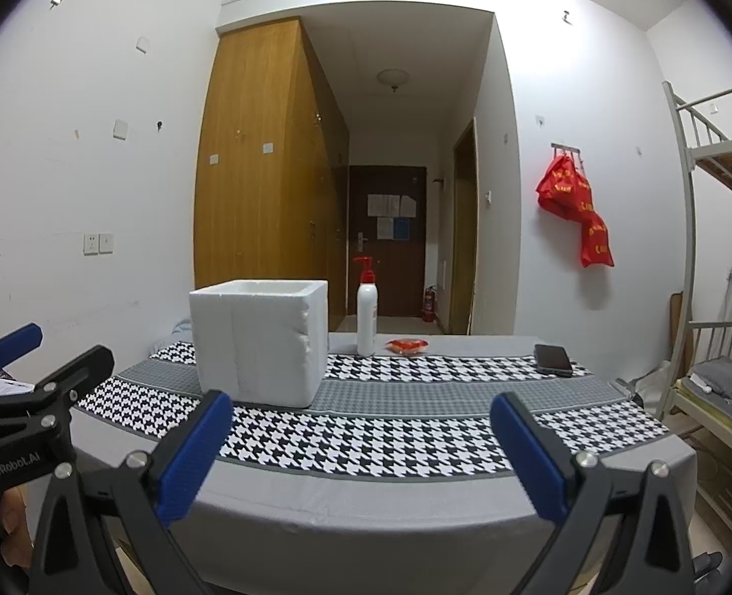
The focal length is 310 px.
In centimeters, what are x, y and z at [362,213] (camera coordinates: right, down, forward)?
(-4.2, -112.5, 404.2)

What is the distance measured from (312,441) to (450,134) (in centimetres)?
346.5

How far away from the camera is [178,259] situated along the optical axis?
4.962 feet

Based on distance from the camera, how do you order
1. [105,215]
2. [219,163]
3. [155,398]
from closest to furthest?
1. [155,398]
2. [105,215]
3. [219,163]

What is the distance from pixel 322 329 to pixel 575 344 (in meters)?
1.610

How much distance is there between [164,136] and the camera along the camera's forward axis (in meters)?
1.214

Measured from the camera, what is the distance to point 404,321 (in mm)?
3924

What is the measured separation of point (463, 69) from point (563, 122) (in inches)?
49.35

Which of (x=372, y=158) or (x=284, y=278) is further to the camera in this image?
(x=372, y=158)

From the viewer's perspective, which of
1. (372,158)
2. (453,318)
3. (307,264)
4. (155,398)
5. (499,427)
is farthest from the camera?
(372,158)

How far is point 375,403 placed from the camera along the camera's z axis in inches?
16.84

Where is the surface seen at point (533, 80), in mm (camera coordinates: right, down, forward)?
(958, -1238, 1239)

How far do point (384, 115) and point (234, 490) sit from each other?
3.927m

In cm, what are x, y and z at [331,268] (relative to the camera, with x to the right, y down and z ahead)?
(-35.0, -29.0, 312.2)

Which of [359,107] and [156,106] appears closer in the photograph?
[156,106]

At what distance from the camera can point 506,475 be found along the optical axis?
0.258 metres

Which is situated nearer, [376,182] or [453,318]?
[453,318]

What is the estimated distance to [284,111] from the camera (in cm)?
149.0

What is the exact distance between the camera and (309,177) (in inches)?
82.98

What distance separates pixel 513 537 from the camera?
19.3 cm

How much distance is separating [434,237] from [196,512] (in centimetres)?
407.3

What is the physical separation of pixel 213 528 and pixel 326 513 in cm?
11.4

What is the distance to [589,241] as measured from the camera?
4.233 ft
